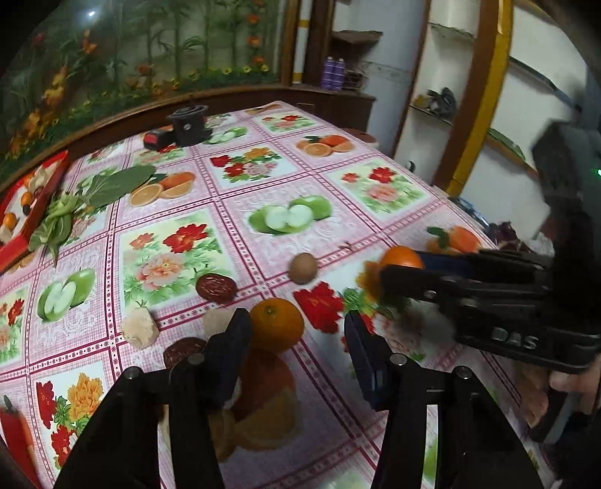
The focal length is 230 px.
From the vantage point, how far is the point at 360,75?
3.206 feet

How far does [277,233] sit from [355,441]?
5.82 inches

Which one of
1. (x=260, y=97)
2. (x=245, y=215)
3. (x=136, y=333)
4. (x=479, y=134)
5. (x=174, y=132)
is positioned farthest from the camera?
(x=260, y=97)

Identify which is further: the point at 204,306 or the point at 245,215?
the point at 245,215

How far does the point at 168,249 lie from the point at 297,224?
102 millimetres

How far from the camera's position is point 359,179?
23.2cm

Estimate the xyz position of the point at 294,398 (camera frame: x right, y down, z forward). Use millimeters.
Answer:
(-2, 71, 99)

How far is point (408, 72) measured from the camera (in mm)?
833

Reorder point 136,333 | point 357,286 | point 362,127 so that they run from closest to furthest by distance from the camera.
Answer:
point 136,333 < point 357,286 < point 362,127

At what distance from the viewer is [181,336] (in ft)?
0.369

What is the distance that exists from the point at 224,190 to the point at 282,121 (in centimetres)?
21.0

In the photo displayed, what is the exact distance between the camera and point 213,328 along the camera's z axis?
109 mm

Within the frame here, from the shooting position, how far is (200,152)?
268 mm

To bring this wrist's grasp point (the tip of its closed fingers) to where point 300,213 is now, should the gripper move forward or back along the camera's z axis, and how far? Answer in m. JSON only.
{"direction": "forward", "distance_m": 0.063}

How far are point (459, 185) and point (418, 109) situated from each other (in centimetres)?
38.2

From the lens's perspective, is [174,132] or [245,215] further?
[174,132]

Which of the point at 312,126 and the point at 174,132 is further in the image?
the point at 312,126

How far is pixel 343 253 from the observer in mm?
166

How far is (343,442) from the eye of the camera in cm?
8.4

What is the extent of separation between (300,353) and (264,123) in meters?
0.350

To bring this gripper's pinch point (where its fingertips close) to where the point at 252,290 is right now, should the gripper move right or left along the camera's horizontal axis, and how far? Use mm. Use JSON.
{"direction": "left", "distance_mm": 27}

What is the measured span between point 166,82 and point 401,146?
3.534ft

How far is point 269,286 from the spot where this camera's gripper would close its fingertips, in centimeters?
2.6

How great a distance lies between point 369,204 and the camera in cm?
20.6

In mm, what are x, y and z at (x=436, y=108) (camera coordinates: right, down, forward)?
(586, -619, 704)

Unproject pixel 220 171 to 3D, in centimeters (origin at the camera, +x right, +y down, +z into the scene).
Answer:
(-8.4, -9.1, 23.3)

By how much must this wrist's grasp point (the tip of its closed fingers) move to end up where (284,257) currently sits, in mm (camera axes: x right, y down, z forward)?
(-9, -33, 29)
